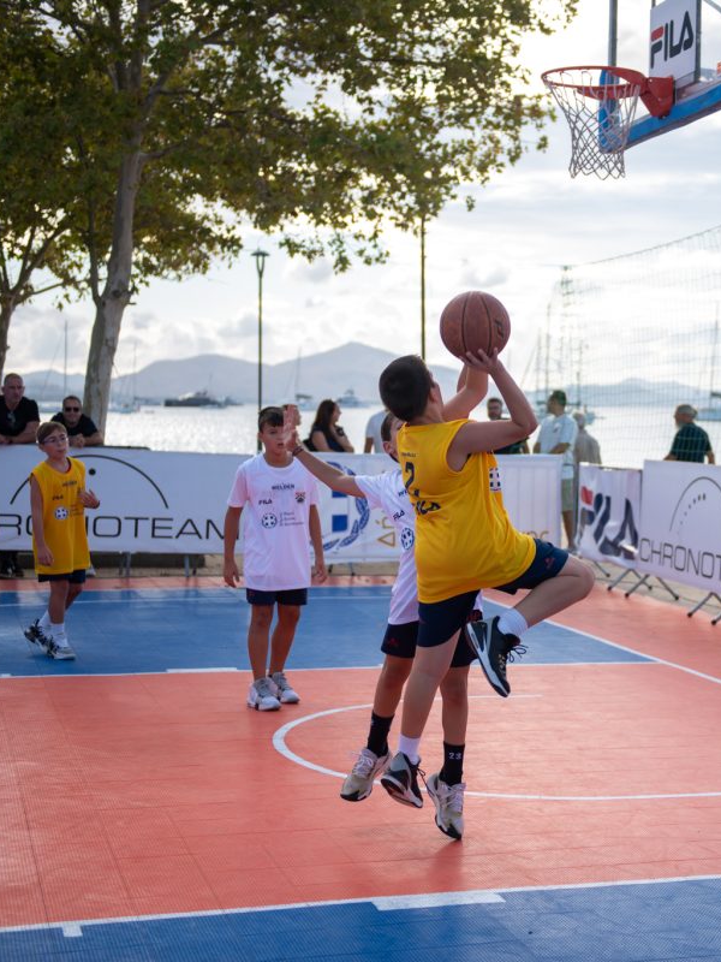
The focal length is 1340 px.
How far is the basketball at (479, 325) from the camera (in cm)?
590.6
